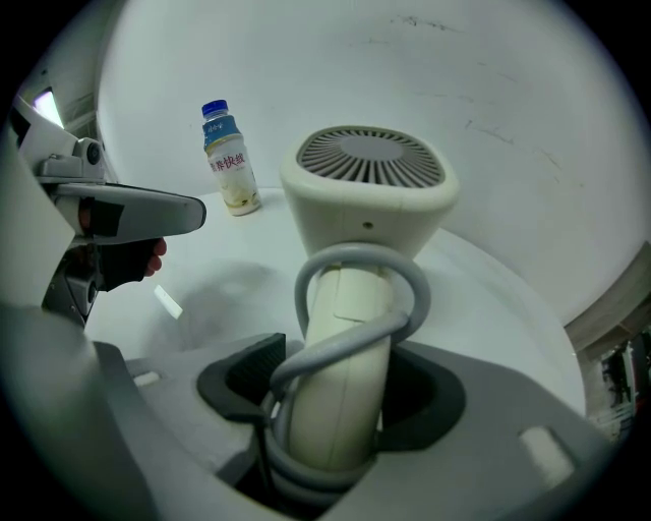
The spot at (278,149) has a depth from the camera of 27.4 cm.
The estimated depth of the spot at (457,336) from the camera is 11.1 cm.
Comparing the spot at (220,239) and the spot at (433,328), the smaller distance from the camera belongs to the spot at (433,328).
The depth of the spot at (202,246) is 21.2 cm.
The estimated depth of the spot at (208,333) from the camera is 12.4 cm.
The camera is separated from the spot at (293,320) by 13.3 cm.
Straight-line distance, the spot at (208,333) to the spot at (202,246): 15.5 cm.
distance from the spot at (278,149) to the spot at (293,320) is roughly 33.1 cm
